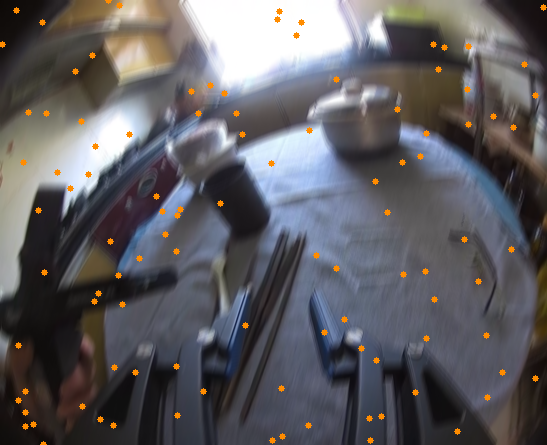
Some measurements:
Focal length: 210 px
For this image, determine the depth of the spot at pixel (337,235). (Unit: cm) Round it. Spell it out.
twenty-eight centimetres
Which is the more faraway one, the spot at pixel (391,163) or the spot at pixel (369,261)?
the spot at pixel (391,163)
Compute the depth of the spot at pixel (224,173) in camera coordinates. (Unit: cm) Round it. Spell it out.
thirty-three centimetres
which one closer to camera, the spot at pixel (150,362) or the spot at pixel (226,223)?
the spot at pixel (150,362)
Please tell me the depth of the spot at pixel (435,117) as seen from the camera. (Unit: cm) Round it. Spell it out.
eighty-one centimetres
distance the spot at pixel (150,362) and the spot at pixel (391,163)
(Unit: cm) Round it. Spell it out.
forty-three centimetres
